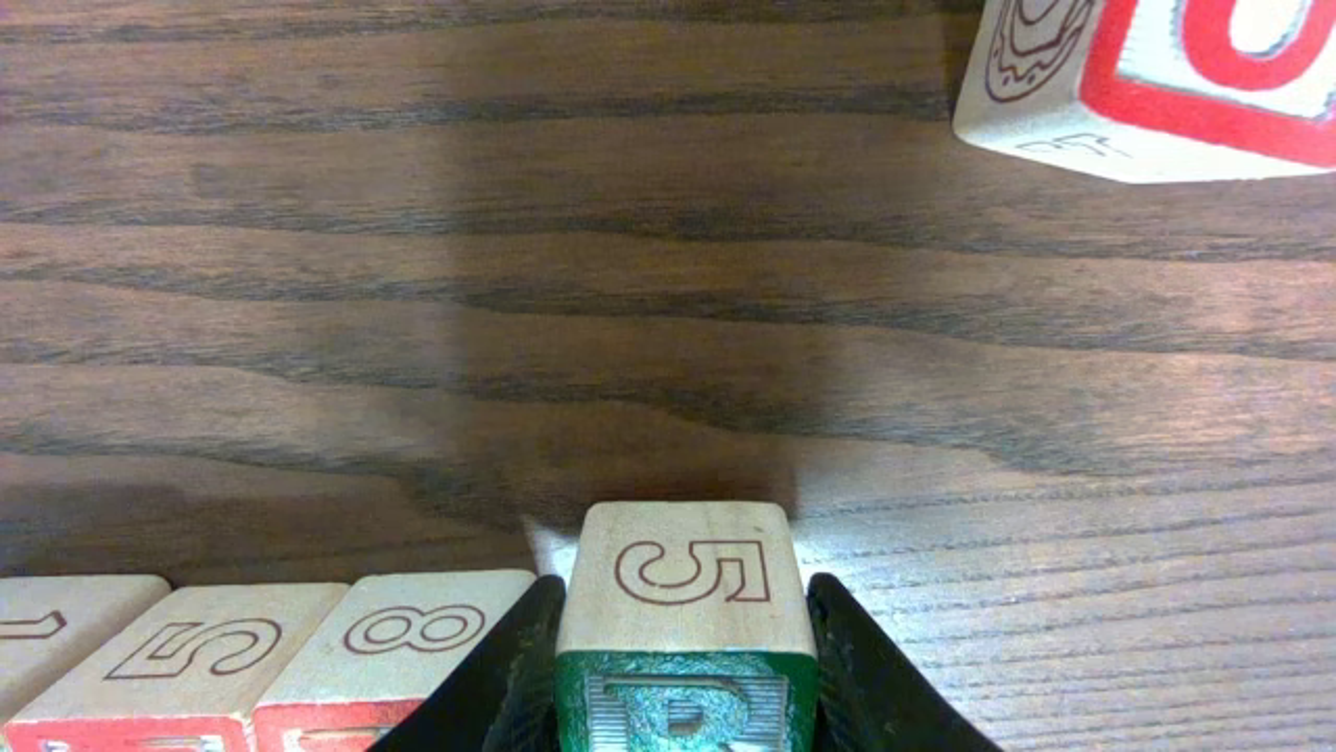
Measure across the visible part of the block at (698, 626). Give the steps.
True span ≈ 2.9 cm
Edges: (560, 626), (808, 626)
Apparent span = 808 - 560 = 248 px
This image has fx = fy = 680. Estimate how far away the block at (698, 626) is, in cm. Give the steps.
Depth = focal length * true span / apparent span = 680 * 2.9 / 248 = 8.0 cm
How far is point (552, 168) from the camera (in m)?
0.10
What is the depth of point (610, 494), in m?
0.11
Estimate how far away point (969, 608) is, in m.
0.11
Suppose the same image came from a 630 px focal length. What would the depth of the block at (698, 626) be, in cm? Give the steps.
Depth = focal length * true span / apparent span = 630 * 2.9 / 248 = 7.4 cm
